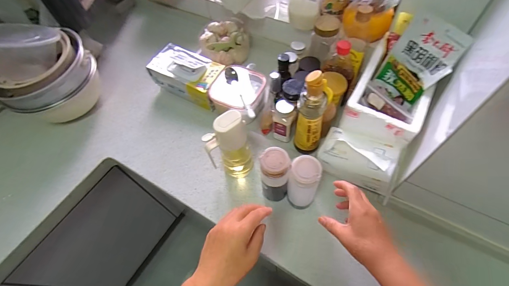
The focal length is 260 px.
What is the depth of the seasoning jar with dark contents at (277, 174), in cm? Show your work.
Opposite edges: (275, 146), (275, 201)
True size ≈ 11.9 cm
Size in pixels = 201 - 146 = 55 px
Distance = focal length × true size / size in pixels = 260 × 11.9 / 55 = 56.3 cm
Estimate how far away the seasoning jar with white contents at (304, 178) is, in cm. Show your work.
Opposite edges: (311, 155), (294, 207)
True size ≈ 11.4 cm
Size in pixels = √((311 - 294)² + (207 - 155)²) = 55 px
Distance = focal length × true size / size in pixels = 260 × 11.4 / 55 = 53.9 cm
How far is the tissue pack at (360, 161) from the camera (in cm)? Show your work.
Opposite edges: (318, 150), (395, 170)
True size ≈ 18.1 cm
Size in pixels = √((395 - 318)² + (170 - 150)²) = 80 px
Distance = focal length × true size / size in pixels = 260 × 18.1 / 80 = 58.8 cm
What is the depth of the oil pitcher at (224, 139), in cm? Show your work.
Opposite edges: (219, 115), (241, 177)
True size ≈ 15.1 cm
Size in pixels = √((241 - 219)² + (177 - 115)²) = 66 px
Distance = focal length × true size / size in pixels = 260 × 15.1 / 66 = 59.5 cm
